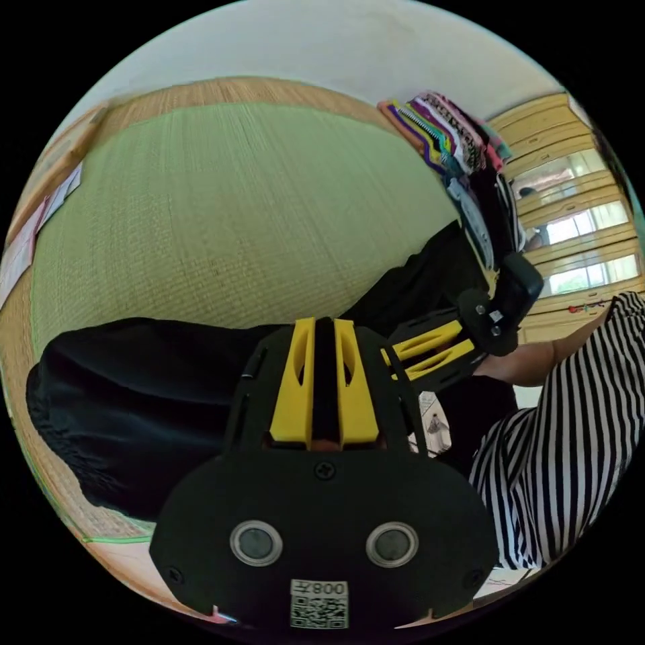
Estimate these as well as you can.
What distance is the surface at [256, 198] from the camera at? 24.6 cm.
How far away from the viewer does the green mat seen at [234, 202] sit? 23.0 cm.
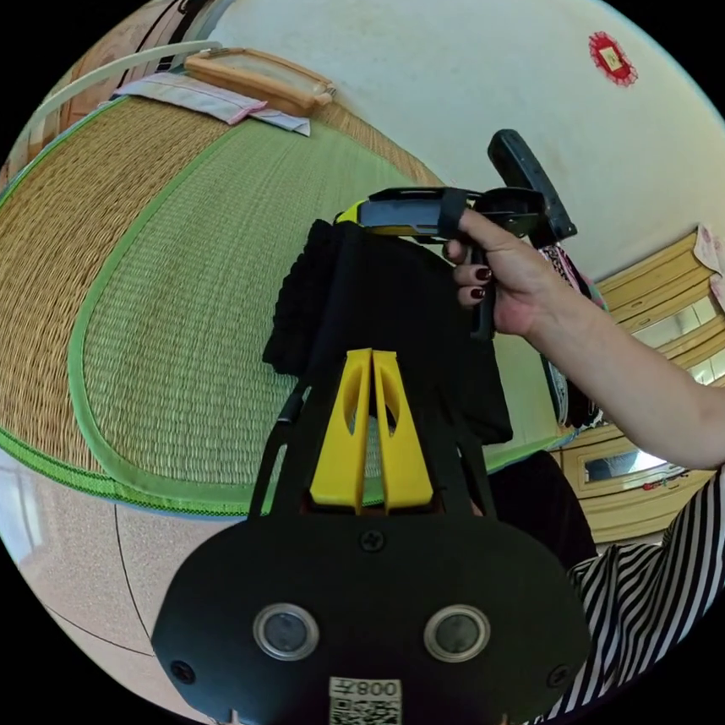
What distance is the surface at [331, 491] from the camera at? 6.3 cm.
How far away from the viewer does the green woven mat seen at [183, 286] sit? 16.7 cm.
